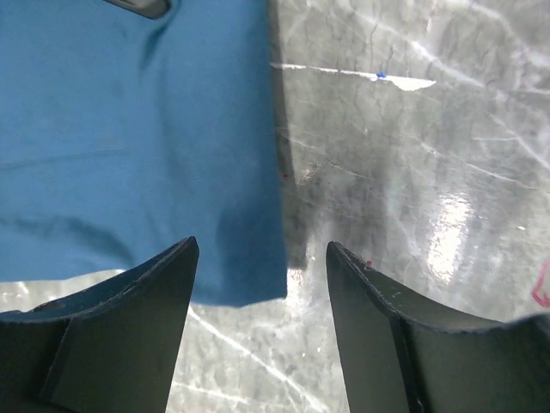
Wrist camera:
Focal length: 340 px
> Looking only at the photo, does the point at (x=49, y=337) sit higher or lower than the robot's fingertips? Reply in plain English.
In the photo, the point at (x=49, y=337) appears lower than the robot's fingertips.
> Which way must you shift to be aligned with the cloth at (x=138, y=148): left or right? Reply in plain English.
Confirmed: left.
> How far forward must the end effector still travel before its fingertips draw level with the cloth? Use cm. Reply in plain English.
8.2 cm ahead.
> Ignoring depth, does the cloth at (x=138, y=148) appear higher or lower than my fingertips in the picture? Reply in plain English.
In the picture, the cloth at (x=138, y=148) appears higher than the fingertips.
